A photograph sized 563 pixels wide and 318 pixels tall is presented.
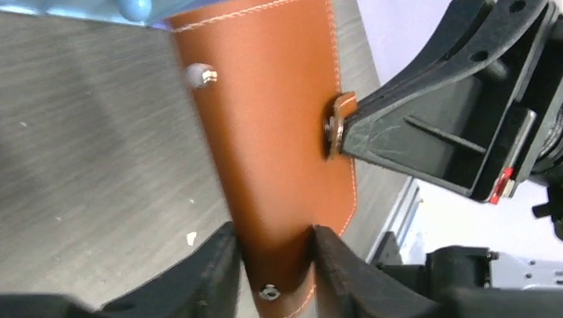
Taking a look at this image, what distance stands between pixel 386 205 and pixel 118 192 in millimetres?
483

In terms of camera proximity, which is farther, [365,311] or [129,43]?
[129,43]

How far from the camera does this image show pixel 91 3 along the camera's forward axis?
0.23 meters

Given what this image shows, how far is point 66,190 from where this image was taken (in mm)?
223

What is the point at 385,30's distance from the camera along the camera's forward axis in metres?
0.69

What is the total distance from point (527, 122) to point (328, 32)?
4.49 inches

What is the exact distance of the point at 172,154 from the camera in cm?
29.2

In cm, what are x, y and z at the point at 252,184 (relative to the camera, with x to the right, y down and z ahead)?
(-0.8, 0.7, 11.5)

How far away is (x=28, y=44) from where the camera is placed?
0.724 feet

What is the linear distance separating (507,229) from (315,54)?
752 mm

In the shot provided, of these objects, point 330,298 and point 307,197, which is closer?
point 330,298

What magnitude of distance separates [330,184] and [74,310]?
127mm

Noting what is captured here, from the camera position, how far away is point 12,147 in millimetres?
204

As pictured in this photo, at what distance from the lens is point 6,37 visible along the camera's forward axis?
0.21m

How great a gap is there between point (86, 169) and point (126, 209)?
3.6cm

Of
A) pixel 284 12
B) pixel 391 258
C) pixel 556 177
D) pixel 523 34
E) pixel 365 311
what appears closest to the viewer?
pixel 365 311

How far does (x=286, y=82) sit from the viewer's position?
12.5 cm

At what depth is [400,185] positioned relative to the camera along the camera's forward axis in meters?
0.72

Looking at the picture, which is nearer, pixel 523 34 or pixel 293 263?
pixel 293 263

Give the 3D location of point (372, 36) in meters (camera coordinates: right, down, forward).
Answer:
(0.156, -0.210, 0.700)

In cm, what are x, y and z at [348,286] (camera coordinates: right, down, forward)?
(1.4, 2.7, 8.2)

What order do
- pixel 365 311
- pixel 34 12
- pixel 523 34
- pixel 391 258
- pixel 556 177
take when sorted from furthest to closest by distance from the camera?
pixel 391 258, pixel 556 177, pixel 34 12, pixel 523 34, pixel 365 311

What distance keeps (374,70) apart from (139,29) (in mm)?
494
